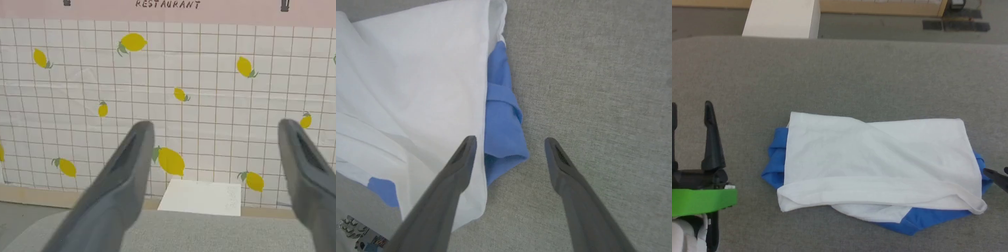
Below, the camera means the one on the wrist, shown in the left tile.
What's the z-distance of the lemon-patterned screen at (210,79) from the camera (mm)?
Somewhere near 896 mm.

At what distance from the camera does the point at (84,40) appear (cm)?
Close to 93.5 cm.

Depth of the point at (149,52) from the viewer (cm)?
Estimated at 90.7 cm.

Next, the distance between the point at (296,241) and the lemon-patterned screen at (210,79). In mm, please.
583 mm or so.

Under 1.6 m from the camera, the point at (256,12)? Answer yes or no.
yes

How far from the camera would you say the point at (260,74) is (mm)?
Approximately 861 mm.

